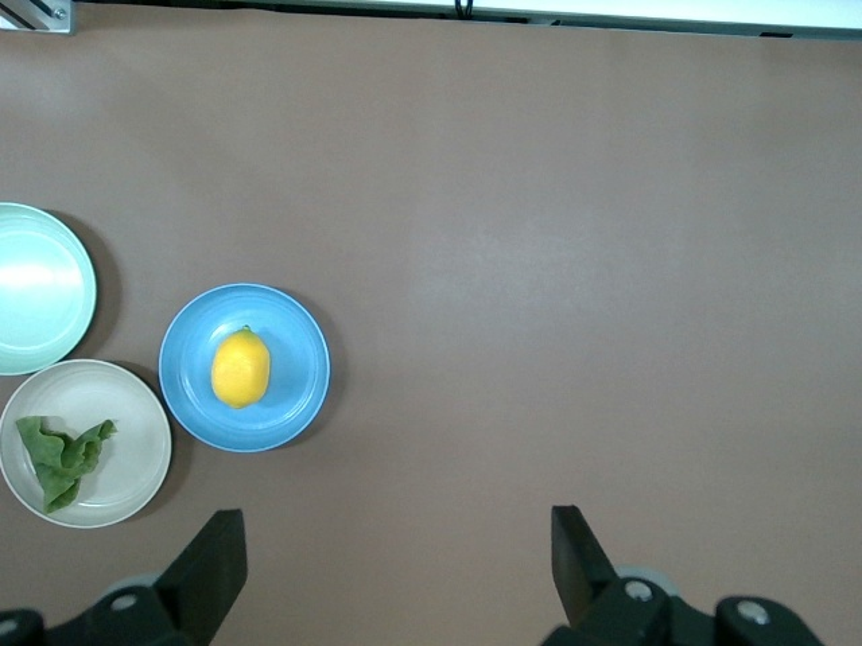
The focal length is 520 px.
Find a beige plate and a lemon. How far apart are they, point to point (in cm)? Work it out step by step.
Beige plate: at (129, 458), depth: about 61.5 cm
Lemon: at (241, 368), depth: about 56.1 cm
Offset across the image: about 19.1 cm
Depth offset = 61.5 - 56.1 = 5.4 cm
Distance = sqrt(offset across the image^2 + depth offset^2) = sqrt(19.1^2 + 5.4^2) = 19.8 cm
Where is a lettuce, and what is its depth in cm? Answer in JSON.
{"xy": [61, 455], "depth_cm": 59.4}
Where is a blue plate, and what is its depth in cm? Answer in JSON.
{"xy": [296, 404], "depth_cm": 61.8}
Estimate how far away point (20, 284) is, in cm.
60.5
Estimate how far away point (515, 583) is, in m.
0.64
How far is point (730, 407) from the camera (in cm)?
64.0
